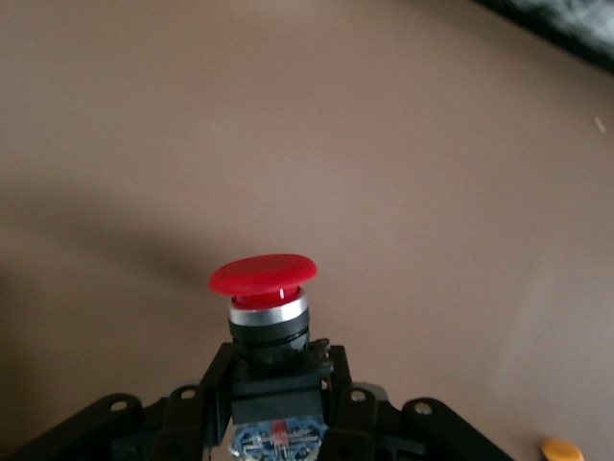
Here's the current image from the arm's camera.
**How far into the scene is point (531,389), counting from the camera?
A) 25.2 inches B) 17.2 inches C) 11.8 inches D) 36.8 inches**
B

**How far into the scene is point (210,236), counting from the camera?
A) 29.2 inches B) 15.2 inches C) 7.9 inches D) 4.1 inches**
B

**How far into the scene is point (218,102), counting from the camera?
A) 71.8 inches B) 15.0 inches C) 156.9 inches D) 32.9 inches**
B

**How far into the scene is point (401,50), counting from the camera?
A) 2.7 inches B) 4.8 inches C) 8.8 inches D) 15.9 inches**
D

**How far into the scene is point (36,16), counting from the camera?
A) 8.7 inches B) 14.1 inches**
B

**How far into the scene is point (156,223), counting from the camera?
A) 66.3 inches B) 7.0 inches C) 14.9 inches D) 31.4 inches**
C

